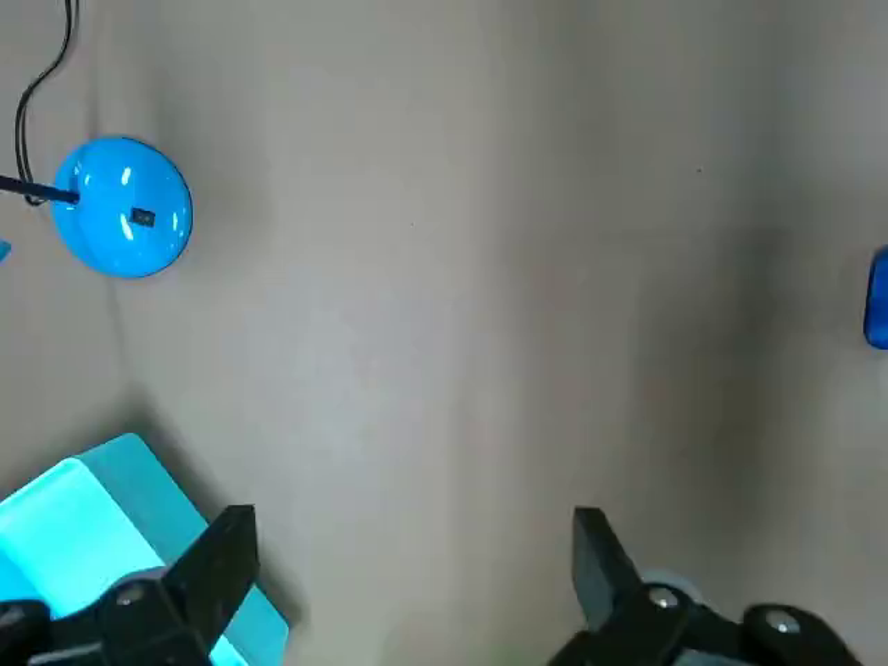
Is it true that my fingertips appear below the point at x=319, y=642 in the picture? No
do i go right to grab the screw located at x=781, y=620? Yes
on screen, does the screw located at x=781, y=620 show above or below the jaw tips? Below
